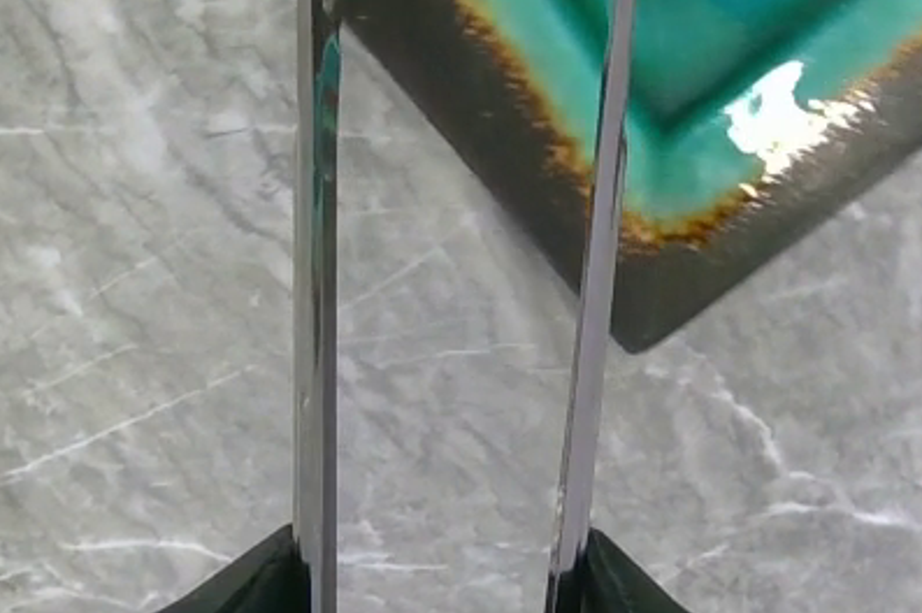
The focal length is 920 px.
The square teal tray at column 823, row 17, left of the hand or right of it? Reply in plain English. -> Aligning the TCP with the square teal tray at column 823, row 17 requires a shift to the right.
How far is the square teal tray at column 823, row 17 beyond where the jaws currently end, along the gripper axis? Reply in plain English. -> The remaining forward travel before the fingers are even with the square teal tray at column 823, row 17 is 14.8 centimetres.
